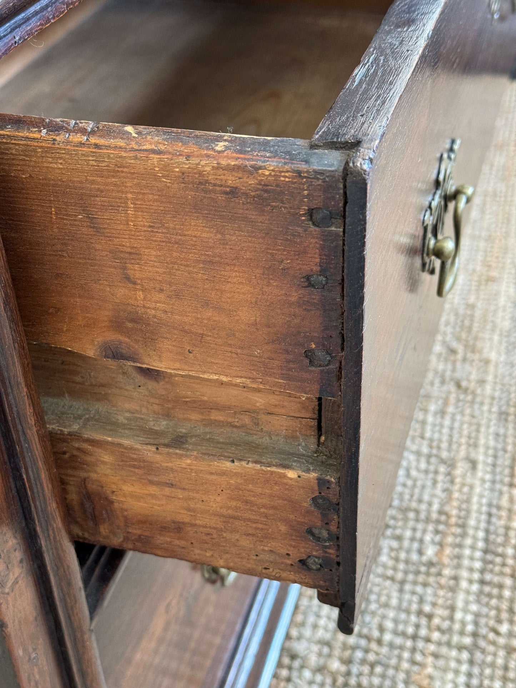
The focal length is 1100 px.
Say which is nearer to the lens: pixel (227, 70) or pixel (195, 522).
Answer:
Pixel (195, 522) sits closer.
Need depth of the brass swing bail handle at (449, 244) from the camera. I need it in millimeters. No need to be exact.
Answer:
532 mm or so.
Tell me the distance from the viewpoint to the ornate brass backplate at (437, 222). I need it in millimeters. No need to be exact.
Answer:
Roughly 561 mm from the viewpoint.
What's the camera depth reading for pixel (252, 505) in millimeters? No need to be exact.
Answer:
The camera is 507 mm from pixel (252, 505).
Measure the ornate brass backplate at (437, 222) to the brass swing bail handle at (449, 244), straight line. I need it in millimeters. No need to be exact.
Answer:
About 33 mm apart.
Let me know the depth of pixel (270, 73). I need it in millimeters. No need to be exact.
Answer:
716 mm from the camera.
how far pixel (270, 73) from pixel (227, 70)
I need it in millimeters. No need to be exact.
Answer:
Approximately 28 mm.
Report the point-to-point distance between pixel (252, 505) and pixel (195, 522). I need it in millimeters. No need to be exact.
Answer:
34 mm or so.
